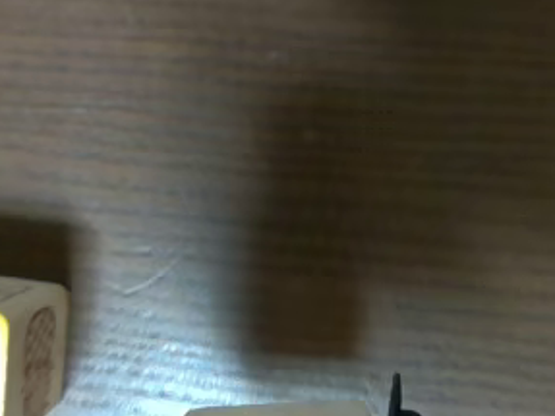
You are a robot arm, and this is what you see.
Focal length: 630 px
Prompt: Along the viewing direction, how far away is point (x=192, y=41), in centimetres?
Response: 13 centimetres

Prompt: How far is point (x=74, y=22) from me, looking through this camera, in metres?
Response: 0.14 metres

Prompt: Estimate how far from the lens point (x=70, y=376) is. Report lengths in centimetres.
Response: 14 centimetres

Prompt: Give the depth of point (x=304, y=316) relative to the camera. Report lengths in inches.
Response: 5 inches

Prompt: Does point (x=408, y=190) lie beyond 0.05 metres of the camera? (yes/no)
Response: Yes

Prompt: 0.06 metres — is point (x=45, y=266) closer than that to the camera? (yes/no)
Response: No

